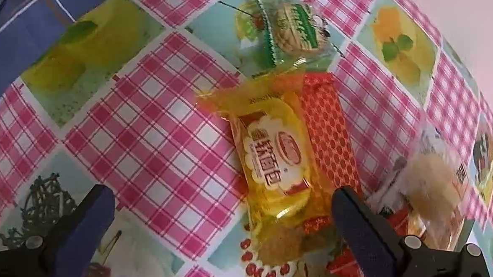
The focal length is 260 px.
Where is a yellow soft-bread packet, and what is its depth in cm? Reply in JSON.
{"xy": [263, 110], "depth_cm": 13.9}
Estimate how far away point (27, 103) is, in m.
0.155
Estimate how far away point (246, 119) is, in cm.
13.8
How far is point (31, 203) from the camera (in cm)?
13.6
